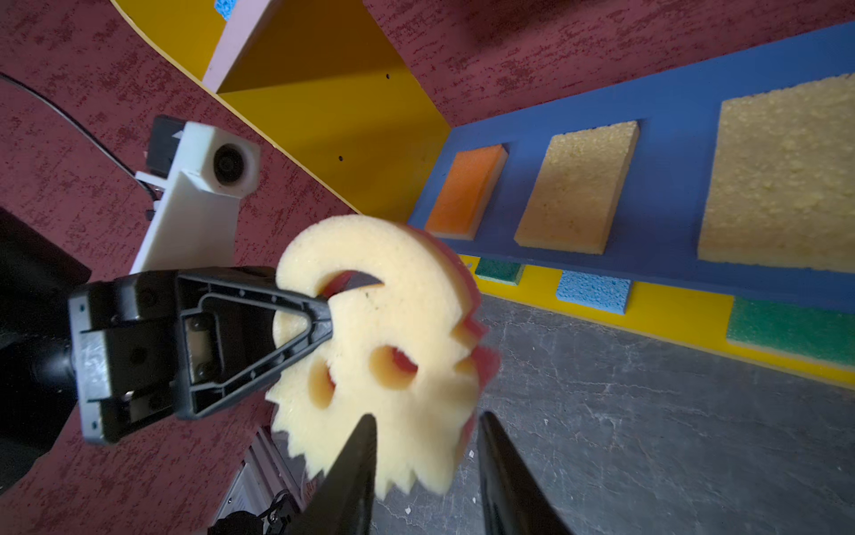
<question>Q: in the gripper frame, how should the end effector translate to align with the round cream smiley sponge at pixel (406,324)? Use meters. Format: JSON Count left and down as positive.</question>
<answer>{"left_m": 0.004, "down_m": -0.019}</answer>
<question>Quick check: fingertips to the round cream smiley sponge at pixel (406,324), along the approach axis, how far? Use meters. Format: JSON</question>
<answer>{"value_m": 0.025}</answer>
